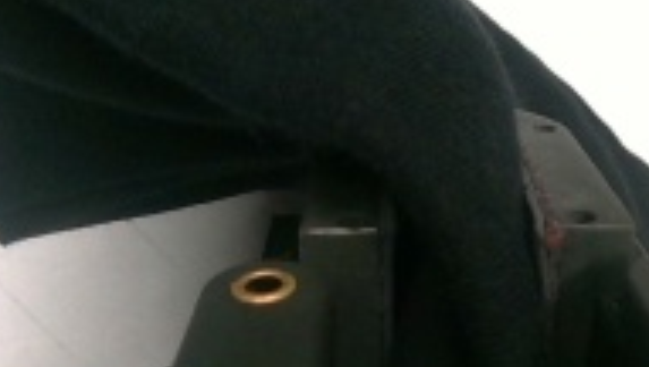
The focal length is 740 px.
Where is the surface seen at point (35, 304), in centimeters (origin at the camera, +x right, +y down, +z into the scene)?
(-6.6, 2.8, 17.6)

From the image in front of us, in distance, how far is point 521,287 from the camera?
8.3 cm

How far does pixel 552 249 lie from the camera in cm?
8.4

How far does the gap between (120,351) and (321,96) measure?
11.0 centimetres

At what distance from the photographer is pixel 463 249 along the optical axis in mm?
83

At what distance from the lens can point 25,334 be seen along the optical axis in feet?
0.570

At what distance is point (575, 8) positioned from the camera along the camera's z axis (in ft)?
0.714

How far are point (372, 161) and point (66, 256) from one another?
11.6 centimetres

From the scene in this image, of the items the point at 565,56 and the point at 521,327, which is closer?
the point at 521,327

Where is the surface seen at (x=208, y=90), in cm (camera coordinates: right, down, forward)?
(-1.3, -1.1, 8.7)

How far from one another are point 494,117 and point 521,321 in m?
0.024

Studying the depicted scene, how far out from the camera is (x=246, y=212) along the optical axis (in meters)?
0.187

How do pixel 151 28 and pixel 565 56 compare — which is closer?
pixel 151 28

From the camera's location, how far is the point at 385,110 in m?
0.086

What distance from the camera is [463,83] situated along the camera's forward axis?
0.087 metres

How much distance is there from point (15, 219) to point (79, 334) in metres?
0.030

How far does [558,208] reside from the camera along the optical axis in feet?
0.286

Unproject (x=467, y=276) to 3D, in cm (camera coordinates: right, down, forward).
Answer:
(1.6, 1.1, 8.3)

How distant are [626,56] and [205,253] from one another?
13.4cm

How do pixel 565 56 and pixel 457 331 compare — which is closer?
pixel 457 331

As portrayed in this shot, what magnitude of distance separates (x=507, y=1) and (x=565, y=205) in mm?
143
